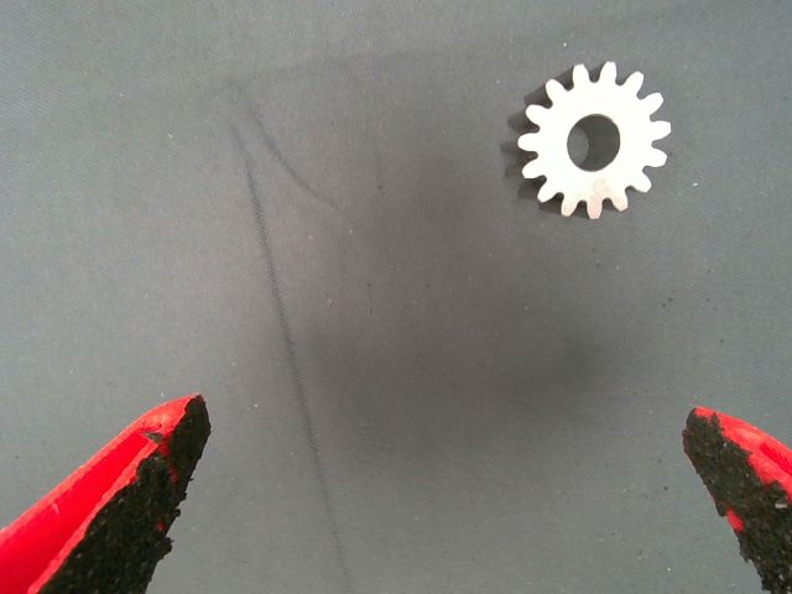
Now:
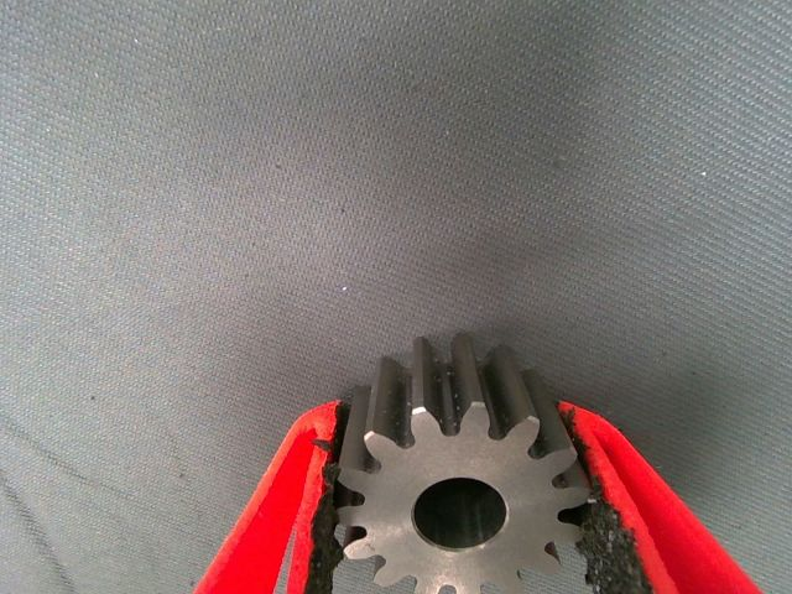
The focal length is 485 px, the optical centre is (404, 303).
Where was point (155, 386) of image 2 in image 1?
[381, 114]
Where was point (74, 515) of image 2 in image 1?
[302, 221]
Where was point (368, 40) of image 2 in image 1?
out of view
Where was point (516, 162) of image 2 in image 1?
out of view
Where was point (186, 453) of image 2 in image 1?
[390, 167]
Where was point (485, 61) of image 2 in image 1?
out of view
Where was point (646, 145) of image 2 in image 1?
out of view
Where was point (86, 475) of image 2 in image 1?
[318, 186]
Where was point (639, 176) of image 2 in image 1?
out of view
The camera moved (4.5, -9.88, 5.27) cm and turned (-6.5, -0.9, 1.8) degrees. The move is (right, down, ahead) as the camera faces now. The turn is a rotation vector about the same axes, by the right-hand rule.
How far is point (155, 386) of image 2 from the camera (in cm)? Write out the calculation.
In image 1: (381, 114)
Lens distortion: small
Without the rotation = (381, 114) rotated by (6.5, 0.9, -1.8) degrees = (380, 48)
Parallax in y = 48 - 386 = -338 px
Pixels from centre = 48 - 303 = -255 px
Depth = (focal length * move down - pixels from centre * move ahead) / parallax = (485 * (-9.88) - (-255) * 5.27) / (-338) = (-4791.8 - (-1343.85)) / (-338) = -3447.95 / (-338) = 10.2 cm
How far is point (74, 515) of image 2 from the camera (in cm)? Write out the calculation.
In image 1: (302, 221)
Lens distortion: small
Without the rotation = (302, 221) rotated by (6.5, 0.9, -1.8) degrees = (304, 167)
Parallax in y = 167 - 515 = -348 px
Pixels from centre = 167 - 303 = -136 px
Depth = (focal length * move down - pixels from centre * move ahead) / parallax = (485 * (-9.88) - (-136) * 5.27) / (-348) = (-4791.8 - (-716.72)) / (-348) = -4075.08 / (-348) = 11.7 cm
